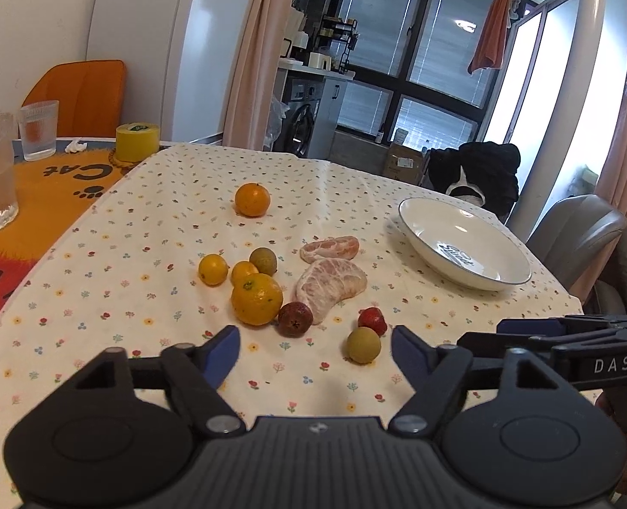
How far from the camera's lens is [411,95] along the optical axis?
8.212 feet

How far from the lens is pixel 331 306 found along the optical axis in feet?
0.884

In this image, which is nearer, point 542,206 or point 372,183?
point 372,183

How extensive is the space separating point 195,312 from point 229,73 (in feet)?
3.741

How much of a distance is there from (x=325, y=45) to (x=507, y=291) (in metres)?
2.881

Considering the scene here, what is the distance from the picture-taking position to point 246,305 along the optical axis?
0.730 feet

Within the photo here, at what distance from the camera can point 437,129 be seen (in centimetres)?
261.2

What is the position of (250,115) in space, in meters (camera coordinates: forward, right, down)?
(1.211, -0.262, -0.573)

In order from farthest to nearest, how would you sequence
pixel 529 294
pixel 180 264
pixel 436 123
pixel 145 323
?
pixel 436 123
pixel 529 294
pixel 180 264
pixel 145 323

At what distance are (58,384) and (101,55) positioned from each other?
47.95 inches

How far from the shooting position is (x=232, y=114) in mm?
1170

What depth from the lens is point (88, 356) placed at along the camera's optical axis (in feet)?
0.557

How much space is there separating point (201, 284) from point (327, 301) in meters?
0.106

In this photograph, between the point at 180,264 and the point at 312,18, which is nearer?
the point at 180,264

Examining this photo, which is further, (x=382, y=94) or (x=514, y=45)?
(x=382, y=94)

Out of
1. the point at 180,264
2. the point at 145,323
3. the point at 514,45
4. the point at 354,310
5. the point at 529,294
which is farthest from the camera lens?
the point at 514,45

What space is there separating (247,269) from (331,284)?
0.074 meters

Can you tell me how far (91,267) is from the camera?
0.234 m

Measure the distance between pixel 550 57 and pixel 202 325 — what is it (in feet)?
6.829

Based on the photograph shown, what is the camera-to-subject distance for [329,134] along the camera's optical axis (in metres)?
2.656

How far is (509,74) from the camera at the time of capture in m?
1.844

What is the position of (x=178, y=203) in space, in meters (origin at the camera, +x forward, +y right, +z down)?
(0.341, -0.156, -0.059)

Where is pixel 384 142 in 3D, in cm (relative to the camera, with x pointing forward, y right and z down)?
(274.7, 64.8, -102.3)
